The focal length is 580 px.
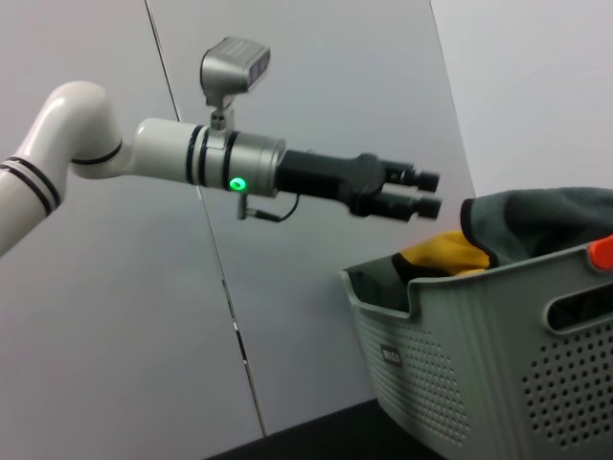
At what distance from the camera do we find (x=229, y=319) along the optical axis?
0.765 m

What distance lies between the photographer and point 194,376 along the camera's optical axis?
750mm

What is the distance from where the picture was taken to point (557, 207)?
1.765ft

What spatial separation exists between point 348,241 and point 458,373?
0.341 metres

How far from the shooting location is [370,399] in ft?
2.649

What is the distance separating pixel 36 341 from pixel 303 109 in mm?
450

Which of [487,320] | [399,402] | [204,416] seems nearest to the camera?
[487,320]

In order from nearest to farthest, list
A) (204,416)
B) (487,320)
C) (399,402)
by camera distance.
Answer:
(487,320) → (399,402) → (204,416)

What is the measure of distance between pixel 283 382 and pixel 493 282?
403mm

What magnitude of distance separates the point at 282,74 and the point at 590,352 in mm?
520

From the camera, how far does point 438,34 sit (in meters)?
0.848

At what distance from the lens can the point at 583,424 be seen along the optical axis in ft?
1.580

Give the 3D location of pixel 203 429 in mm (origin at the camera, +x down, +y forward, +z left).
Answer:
(254, 750, 141)

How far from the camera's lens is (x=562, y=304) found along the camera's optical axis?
46.7 centimetres

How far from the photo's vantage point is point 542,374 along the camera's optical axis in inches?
18.52

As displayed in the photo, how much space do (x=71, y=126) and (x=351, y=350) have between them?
1.600 feet

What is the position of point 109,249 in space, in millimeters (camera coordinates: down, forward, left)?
(22, 735, 256)

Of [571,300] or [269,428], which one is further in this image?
[269,428]

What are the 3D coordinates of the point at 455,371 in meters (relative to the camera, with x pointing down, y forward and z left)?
(0.119, 0.497, -0.121)

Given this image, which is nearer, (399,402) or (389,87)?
(399,402)

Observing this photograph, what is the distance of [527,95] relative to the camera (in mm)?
703

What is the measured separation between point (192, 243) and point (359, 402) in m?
0.315

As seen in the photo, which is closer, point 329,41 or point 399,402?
point 399,402
